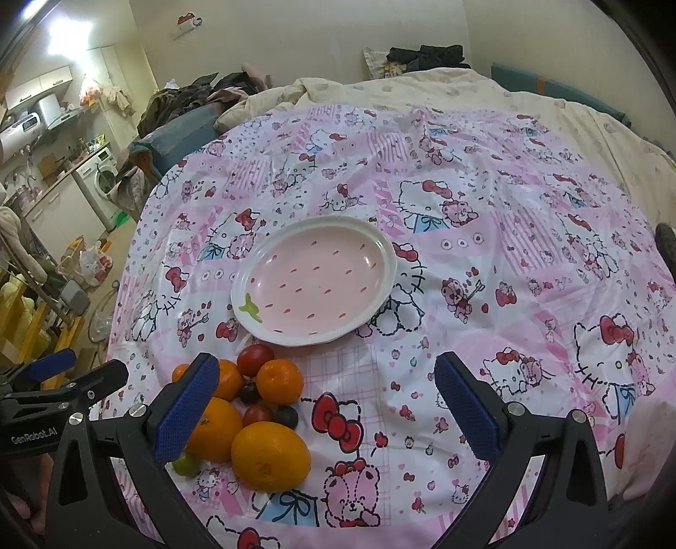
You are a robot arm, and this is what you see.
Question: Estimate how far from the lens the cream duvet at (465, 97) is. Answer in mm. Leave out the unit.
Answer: 748

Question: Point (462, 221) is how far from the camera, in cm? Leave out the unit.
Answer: 31.3

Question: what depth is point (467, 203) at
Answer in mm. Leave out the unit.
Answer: 332

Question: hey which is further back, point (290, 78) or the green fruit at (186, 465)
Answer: point (290, 78)

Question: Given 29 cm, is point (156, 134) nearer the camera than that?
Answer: no

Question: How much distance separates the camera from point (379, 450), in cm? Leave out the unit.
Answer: 17.2

